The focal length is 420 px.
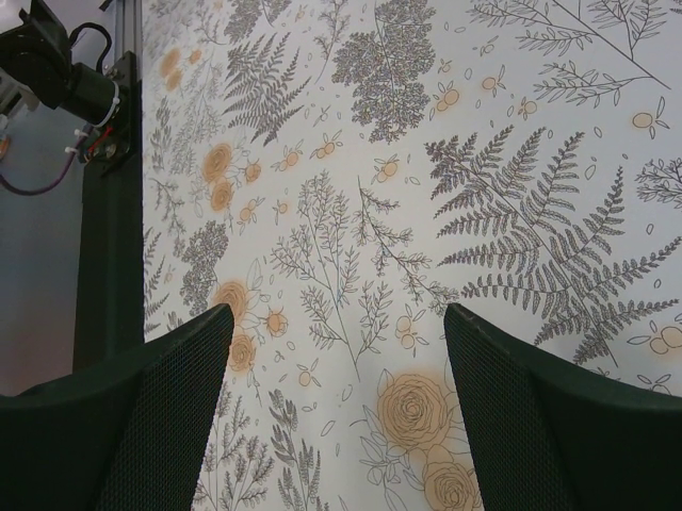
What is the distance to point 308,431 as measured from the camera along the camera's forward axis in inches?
10.21

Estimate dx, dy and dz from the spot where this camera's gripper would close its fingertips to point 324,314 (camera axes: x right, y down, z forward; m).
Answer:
(-0.010, 0.017, 0.128)

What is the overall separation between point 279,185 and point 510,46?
189 mm

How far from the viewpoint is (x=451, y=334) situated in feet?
0.470

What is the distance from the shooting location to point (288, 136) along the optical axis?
34.9 cm

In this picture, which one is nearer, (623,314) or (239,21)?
(623,314)

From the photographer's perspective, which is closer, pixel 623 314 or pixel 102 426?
pixel 102 426

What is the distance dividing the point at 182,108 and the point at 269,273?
0.858ft

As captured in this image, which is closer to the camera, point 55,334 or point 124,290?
point 124,290

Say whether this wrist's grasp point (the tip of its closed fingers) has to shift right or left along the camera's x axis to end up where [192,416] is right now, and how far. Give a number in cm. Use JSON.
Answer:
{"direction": "left", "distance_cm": 3.8}

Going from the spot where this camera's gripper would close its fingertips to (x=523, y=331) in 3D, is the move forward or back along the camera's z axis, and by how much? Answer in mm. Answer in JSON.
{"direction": "forward", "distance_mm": 59}

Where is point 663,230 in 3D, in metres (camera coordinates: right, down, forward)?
(0.146, -0.013, 0.187)

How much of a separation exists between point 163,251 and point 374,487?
0.291 meters

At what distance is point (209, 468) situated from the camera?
29.6 centimetres

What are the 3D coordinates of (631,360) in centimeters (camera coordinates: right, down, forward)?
(12.6, 4.4, 18.1)

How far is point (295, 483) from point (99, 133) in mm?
512

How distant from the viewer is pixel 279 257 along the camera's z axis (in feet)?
1.033

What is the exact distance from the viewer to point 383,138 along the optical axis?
11.51 inches

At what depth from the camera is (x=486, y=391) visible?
0.108m

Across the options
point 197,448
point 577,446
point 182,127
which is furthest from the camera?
point 182,127

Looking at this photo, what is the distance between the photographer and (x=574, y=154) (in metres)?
0.218

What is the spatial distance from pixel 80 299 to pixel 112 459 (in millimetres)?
471

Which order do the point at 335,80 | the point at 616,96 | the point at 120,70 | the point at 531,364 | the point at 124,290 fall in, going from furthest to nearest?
the point at 120,70, the point at 124,290, the point at 335,80, the point at 616,96, the point at 531,364

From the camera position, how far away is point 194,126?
437 millimetres

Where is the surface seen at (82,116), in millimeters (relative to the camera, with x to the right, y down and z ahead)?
(-326, -181, 522)

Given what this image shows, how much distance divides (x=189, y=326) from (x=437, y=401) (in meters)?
0.149

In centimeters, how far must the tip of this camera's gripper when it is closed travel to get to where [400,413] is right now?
11.0
